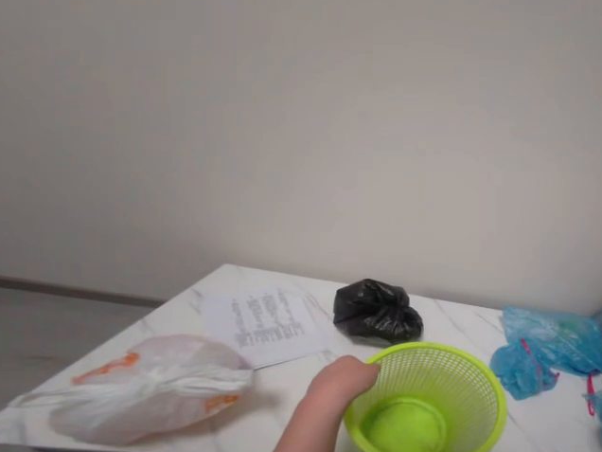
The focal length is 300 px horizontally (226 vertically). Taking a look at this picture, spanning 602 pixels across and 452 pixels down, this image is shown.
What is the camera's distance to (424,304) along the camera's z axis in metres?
0.904

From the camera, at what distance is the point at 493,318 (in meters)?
0.777

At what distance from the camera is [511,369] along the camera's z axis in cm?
52.8

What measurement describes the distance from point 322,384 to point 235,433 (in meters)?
0.359

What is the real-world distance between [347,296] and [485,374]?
0.396 m

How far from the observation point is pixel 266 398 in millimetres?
635

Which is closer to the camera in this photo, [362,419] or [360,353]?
[362,419]

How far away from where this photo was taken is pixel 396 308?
0.699m

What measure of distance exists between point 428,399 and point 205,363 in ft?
1.375

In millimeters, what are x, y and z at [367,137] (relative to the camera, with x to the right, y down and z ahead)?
(385, -714, 2053)

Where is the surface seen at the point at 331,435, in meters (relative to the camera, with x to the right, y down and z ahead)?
(0.012, 0.279, 0.285)

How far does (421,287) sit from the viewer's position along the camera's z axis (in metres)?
1.552

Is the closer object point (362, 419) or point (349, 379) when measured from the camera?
point (349, 379)

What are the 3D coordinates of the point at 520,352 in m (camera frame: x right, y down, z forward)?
(0.478, 0.393, 0.543)

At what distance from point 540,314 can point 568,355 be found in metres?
0.172

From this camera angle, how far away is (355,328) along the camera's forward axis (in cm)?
70.6

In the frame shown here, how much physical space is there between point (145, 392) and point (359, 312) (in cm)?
38.1

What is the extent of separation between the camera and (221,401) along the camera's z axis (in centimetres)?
52.3

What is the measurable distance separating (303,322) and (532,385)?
0.620 m

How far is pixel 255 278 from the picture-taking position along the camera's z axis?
104.2 centimetres

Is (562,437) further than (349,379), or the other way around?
(562,437)
